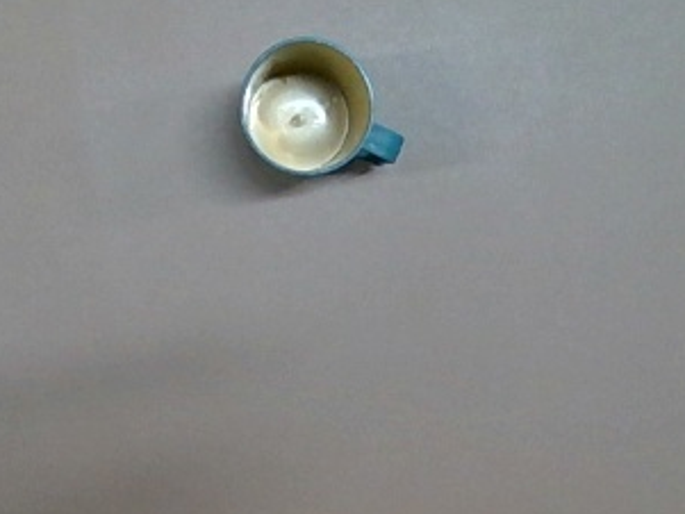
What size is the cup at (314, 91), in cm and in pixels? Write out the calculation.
True size ≈ 9.2 cm
Endpoints: (306, 39), (328, 171)
Size in the image = sqrt((328 - 306)^2 + (171 - 39)^2) = 134 px
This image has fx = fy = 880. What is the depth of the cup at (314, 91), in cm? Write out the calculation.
Distance = focal length * true size / size in the image = 880 * 9.2 / 134 = 60.4 cm
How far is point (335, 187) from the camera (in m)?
0.635
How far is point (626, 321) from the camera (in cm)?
65.2
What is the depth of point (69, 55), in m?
0.618
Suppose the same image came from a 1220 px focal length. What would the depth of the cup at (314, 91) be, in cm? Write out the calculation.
Distance = focal length * true size / size in the image = 1220 * 9.2 / 134 = 83.8 cm
